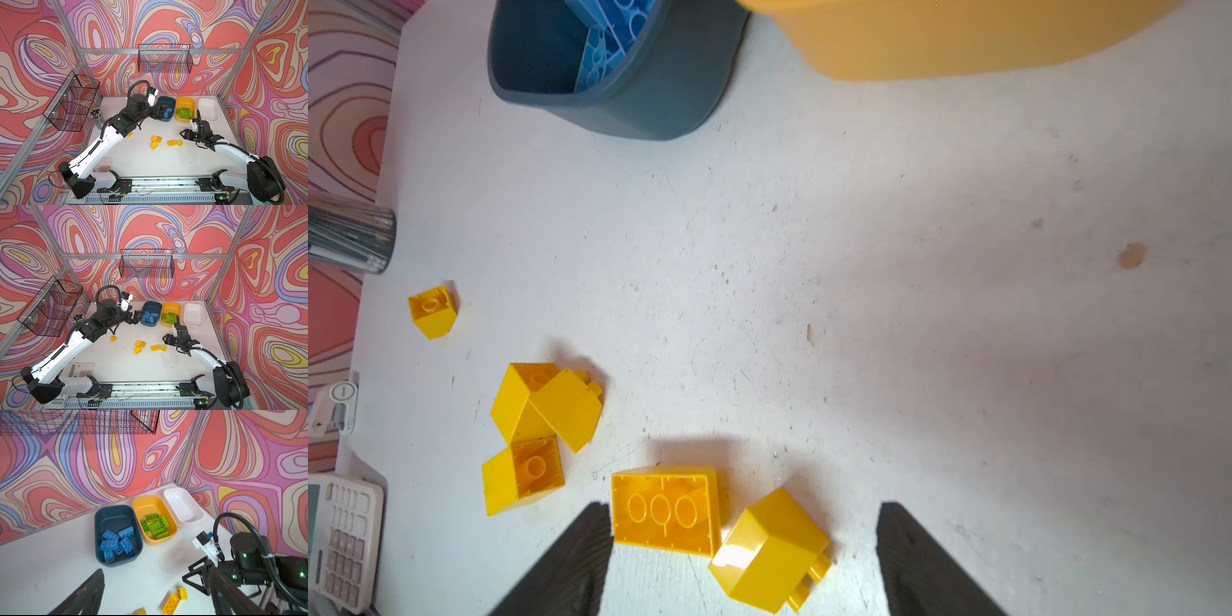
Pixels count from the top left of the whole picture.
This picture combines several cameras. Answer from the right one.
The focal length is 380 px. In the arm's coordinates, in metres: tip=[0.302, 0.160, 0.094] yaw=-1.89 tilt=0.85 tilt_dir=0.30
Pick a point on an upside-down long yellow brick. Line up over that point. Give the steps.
Upside-down long yellow brick: at (664, 508)
Spot straight below the gripper: (837, 465)
Error right in the picture ≈ -0.080 m
Error up in the picture ≈ -0.023 m
Picture right, in the arm's axes = (cos(yaw), sin(yaw)) = (cos(-1.89), sin(-1.89)) = (-0.314, -0.949)
Picture up, in the arm's axes = (-sin(yaw), cos(yaw)) = (0.949, -0.314)
Move = error right · picture right + error up · picture up = -0.080 · (-0.314, -0.949) + (-0.023) · (0.949, -0.314) = (0.003, 0.083) m
New position = tip + move = (0.302, 0.160) + (0.003, 0.083) = (0.305, 0.243) m
Distance to move = √(0.003² + 0.083²) = 0.083 m
Lined up before the move (within 0.02 m)? 0.083 ≥ 0.02, so no
